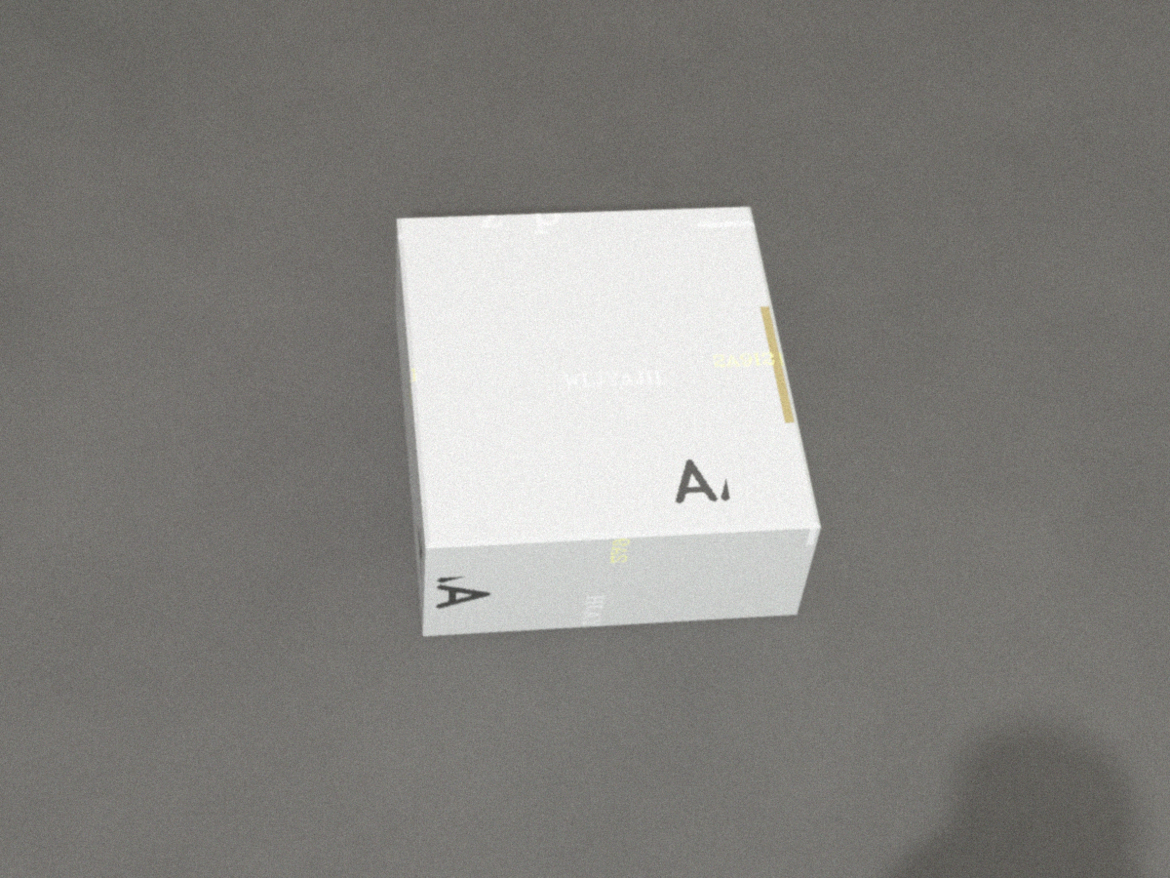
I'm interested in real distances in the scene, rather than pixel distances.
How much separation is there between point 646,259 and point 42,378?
0.12 meters

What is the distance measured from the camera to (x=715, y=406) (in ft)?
1.31

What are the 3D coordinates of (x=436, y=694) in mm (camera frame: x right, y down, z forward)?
(-27, 46, 394)

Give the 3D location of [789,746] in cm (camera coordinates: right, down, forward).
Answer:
(3.7, 5.5, 39.3)

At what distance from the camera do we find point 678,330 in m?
0.41

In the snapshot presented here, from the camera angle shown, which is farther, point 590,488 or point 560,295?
point 560,295

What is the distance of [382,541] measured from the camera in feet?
1.36

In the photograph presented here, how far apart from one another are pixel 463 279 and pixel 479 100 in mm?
85

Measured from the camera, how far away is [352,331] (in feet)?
1.46

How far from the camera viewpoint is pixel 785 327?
1.488 ft

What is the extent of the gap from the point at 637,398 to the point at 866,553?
0.185 ft

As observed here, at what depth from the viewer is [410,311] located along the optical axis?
40.9 cm

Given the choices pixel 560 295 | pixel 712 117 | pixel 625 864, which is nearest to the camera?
pixel 625 864

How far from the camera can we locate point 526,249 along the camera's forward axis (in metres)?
0.42

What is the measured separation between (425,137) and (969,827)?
0.634ft

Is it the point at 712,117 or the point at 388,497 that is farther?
the point at 712,117

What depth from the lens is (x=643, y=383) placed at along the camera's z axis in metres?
0.40

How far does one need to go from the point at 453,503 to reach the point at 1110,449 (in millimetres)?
141

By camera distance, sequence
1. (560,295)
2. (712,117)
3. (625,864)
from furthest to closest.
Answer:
(712,117)
(560,295)
(625,864)

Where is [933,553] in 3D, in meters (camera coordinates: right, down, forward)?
(0.067, 0.022, 0.421)

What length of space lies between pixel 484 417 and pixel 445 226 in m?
0.05

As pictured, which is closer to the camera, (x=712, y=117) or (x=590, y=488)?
(x=590, y=488)

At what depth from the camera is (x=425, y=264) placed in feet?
1.37
